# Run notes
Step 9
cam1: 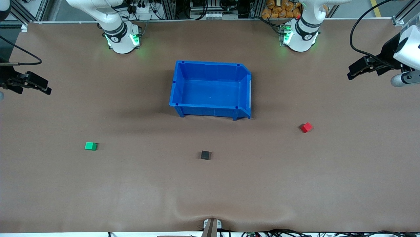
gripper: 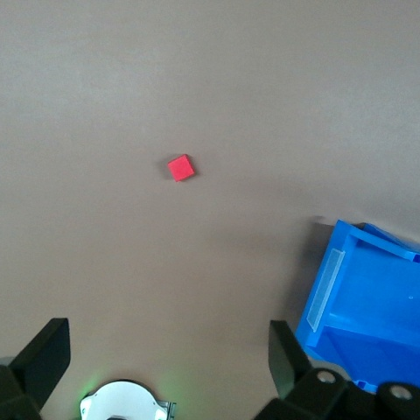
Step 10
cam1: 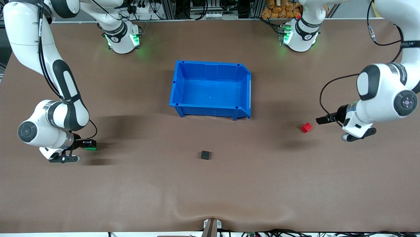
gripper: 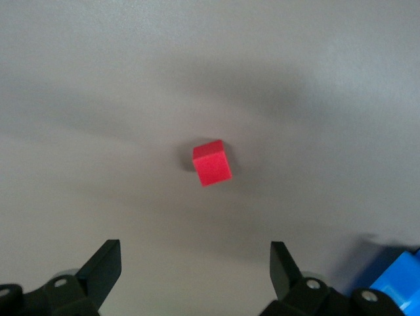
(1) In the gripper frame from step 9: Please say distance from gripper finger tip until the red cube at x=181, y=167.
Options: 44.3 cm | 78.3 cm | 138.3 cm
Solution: 44.3 cm
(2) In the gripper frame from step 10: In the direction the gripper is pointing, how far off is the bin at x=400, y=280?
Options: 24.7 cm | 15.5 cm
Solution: 15.5 cm
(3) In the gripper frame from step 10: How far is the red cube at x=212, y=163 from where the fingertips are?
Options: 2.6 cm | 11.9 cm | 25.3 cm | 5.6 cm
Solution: 11.9 cm
